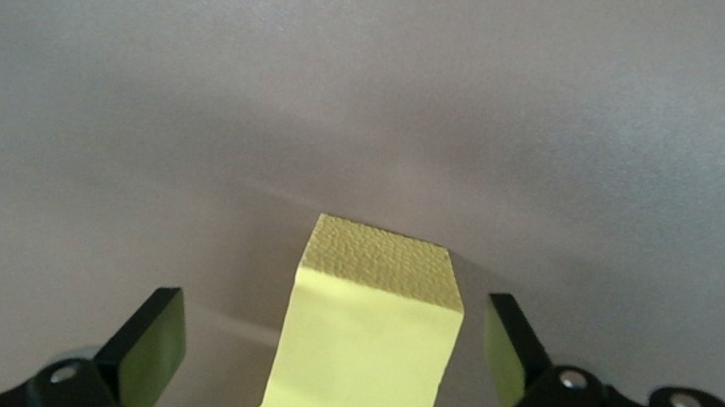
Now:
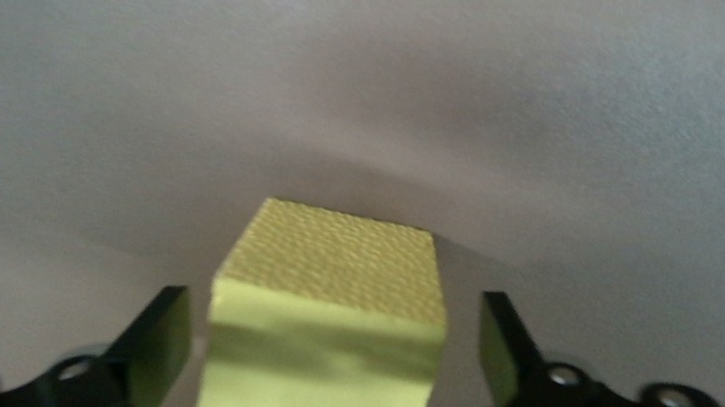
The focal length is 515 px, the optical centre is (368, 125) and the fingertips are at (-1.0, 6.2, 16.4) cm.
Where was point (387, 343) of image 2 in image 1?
[420, 322]
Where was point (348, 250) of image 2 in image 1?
[387, 256]
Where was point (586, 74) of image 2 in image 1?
[574, 133]
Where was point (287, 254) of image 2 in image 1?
[344, 255]
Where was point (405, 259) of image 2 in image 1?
[429, 266]
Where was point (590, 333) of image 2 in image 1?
[570, 340]
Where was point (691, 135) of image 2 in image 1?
[652, 185]
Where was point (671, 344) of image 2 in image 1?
[634, 353]
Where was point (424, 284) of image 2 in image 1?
[445, 284]
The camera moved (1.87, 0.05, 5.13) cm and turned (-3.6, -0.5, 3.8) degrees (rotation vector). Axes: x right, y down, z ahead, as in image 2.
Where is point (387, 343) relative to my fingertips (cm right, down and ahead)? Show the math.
Match in image 1: (420, 322)
Lens distortion: small
Without the rotation = (420, 322) rotated by (3.6, 0.5, -3.8) degrees = (435, 282)
Disparity in y = 282 - 343 = -61 px
Pixels from centre = 282 - 125 = 157 px
Depth = (focal length · move down - pixels from centre · move ahead) / disparity = (515 · 0.05 - 157 · 5.13) / (-61) = (25.75 - 805.41) / (-61) = -779.66 / (-61) = 12.8 cm
Right of the camera = (x - centre x) · depth / focal length = (387 - 368) · 12.8 / 515 = 0.5 cm
Down from the camera = (y - centre y) · depth / focal length = (343 - 125) · 12.8 / 515 = 5.4 cm
From the fingertips = (right, down, depth) - fingertips = (0.5, 5.4, 12.8) - (-1.0, 6.2, 16.4) = (1.5, -0.8, -3.6) cm
Would the fingertips close on that exact spot? maybe
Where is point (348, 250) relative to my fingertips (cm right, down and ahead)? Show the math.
Match in image 1: (387, 256)
Lens distortion: small
Without the rotation = (387, 256) rotated by (3.6, 0.5, -3.8) degrees = (399, 220)
Disparity in x = 399 - 348 = 51 px
Pixels from centre = 399 - 368 = 31 px
Depth = (focal length · move right - pixels from centre · move ahead) / disparity = (515 · 1.87 - 31 · 5.13) / 51 = (963.05 - 159.03) / 51 = 804.02 / 51 = 15.8 cm
Right of the camera = (x - centre x) · depth / focal length = (348 - 368) · 15.8 / 515 = -0.6 cm
Down from the camera = (y - centre y) · depth / focal length = (250 - 125) · 15.8 / 515 = 3.8 cm
From the fingertips = (right, down, depth) - fingertips = (-0.6, 3.8, 15.8) - (-1.0, 6.2, 16.4) = (0.4, -2.4, -0.6) cm
Would the fingertips close on that exact spot? no
